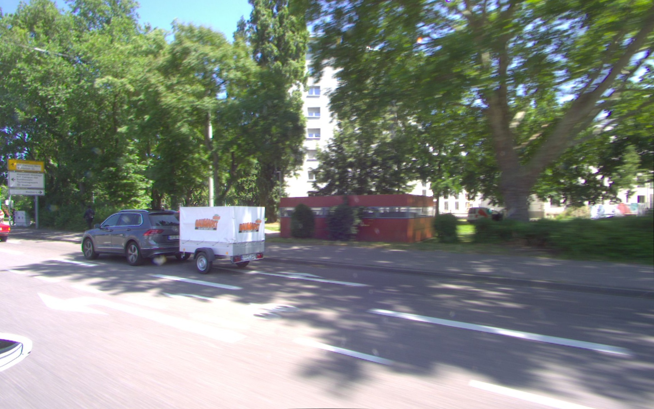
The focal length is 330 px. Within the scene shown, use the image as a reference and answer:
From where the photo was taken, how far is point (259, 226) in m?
8.61

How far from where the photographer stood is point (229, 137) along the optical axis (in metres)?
19.2

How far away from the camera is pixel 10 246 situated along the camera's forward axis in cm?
1517

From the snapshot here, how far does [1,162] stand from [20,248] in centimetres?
2524

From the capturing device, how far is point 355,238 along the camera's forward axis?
1710cm

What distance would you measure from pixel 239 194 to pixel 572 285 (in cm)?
7151

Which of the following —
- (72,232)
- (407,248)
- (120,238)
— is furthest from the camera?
(72,232)

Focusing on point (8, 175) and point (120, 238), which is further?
point (8, 175)

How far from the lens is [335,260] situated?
9975 mm

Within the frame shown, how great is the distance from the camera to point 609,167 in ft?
91.7

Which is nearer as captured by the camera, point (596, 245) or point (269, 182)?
point (596, 245)

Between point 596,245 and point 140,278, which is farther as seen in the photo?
point 596,245

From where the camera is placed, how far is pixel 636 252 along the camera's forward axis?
8.80 m

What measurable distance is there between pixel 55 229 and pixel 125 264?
20939 mm

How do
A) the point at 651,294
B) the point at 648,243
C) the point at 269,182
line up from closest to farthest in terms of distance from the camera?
the point at 651,294 → the point at 648,243 → the point at 269,182

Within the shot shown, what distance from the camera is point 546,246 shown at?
1099 cm

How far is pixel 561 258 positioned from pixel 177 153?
19478 mm

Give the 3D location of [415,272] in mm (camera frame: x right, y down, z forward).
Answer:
(2175, 1482, 8292)

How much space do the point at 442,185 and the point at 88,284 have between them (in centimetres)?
2890

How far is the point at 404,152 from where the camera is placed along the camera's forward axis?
69.5 feet

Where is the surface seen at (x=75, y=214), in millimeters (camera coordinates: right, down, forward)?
(-19431, 256, 25796)

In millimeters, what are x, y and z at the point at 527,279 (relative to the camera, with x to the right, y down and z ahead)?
(4271, 1410, 7132)

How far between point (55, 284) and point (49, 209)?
27.1m
